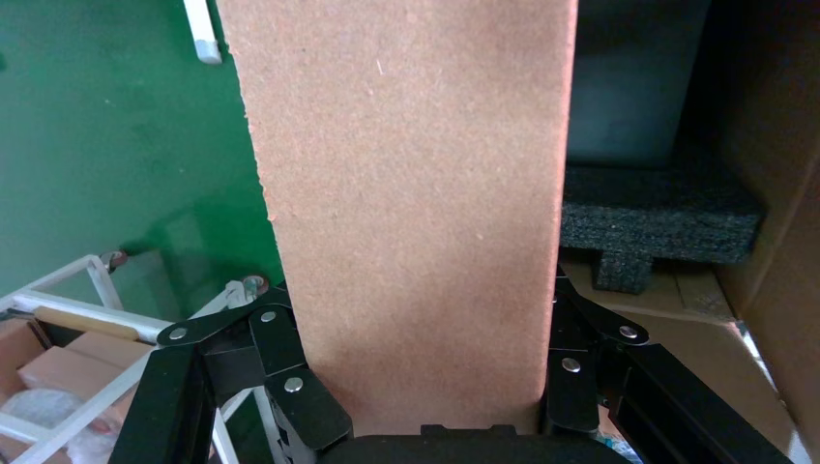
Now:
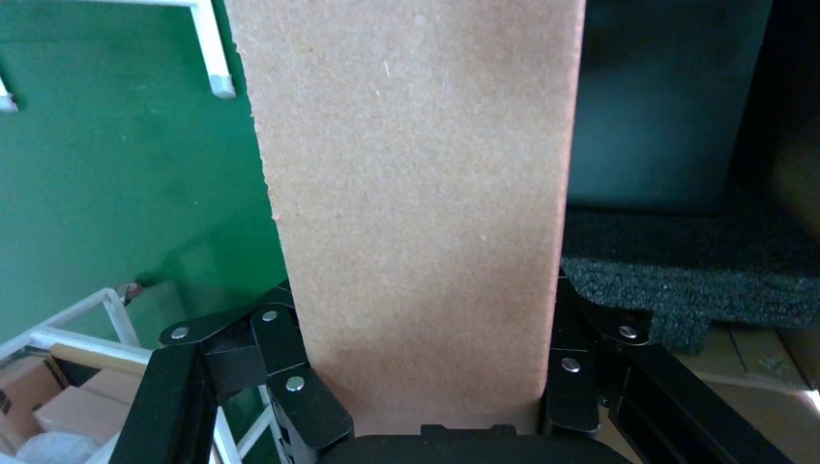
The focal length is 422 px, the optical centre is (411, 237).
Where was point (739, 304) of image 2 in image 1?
[677, 241]
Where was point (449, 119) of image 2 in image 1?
moved
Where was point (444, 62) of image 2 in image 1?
moved
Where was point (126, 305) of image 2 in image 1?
[110, 273]
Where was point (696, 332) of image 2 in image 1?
[641, 270]
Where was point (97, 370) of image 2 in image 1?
[81, 332]
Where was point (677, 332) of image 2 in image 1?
[624, 270]
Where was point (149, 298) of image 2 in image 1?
[134, 266]
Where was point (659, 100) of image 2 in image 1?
[617, 57]
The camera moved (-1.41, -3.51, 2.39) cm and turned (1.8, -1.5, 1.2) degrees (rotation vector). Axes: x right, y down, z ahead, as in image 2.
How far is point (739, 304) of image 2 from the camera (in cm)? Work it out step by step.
Same point in image 1: (677, 241)
Lens distortion: small
Corrected for the turn = (677, 241) rotated by (-1.8, 1.5, -1.2) degrees = (693, 249)
Disparity in y = 249 - 304 = -55 px
Pixels from centre = 249 - 237 = 12 px
Depth = (focal length · move down - pixels from centre · move ahead) / disparity = (422 · (-3.51) - 12 · 2.39) / (-55) = (-1481.22 - 28.68) / (-55) = -1509.9 / (-55) = 27.5 cm
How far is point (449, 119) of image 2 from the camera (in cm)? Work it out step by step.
Same point in image 1: it moved, so can't triangulate
Depth ≈ 7.5 cm
